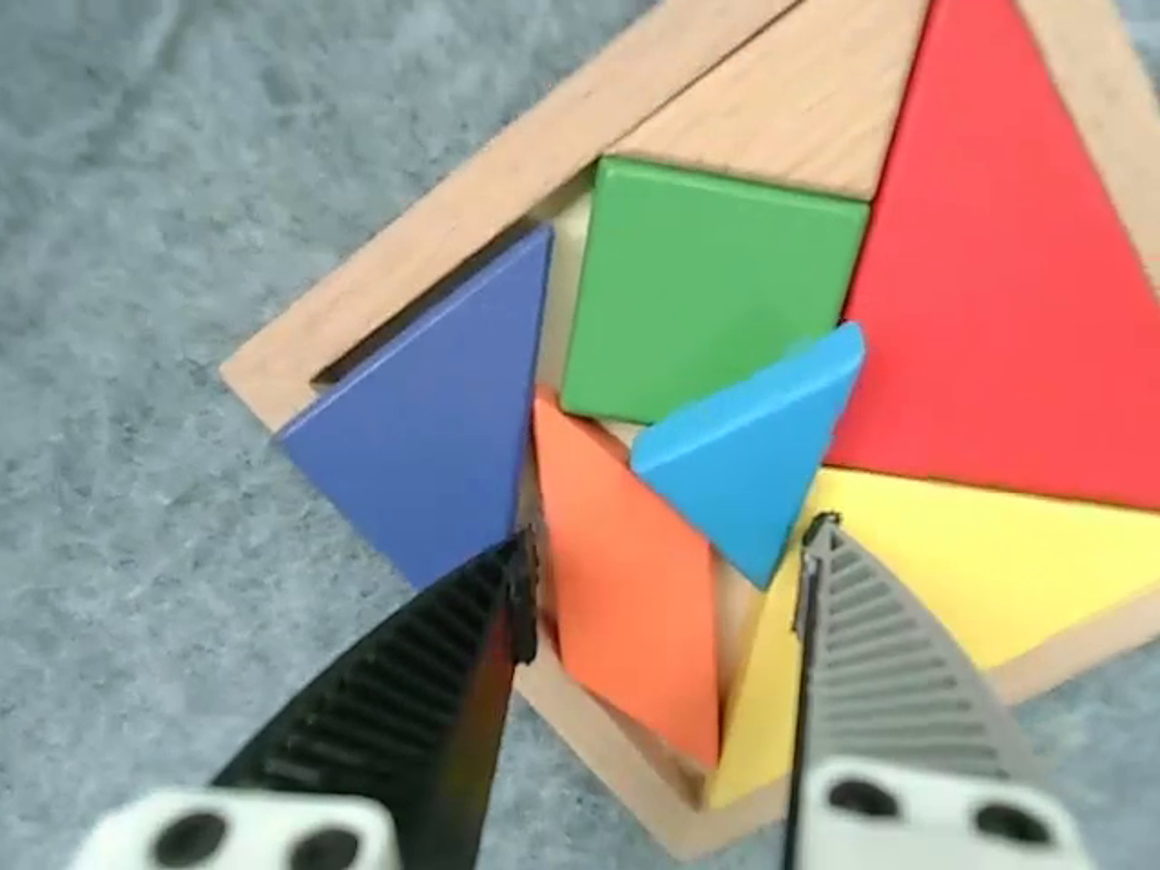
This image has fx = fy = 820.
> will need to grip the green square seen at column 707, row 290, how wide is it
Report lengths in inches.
1.3 inches
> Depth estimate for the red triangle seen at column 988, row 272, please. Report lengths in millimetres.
106 millimetres
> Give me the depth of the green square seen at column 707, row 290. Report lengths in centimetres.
10.8 centimetres
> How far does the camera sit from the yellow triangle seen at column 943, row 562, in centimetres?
12.3 centimetres
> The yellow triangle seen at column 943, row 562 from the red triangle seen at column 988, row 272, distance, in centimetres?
4.3 centimetres
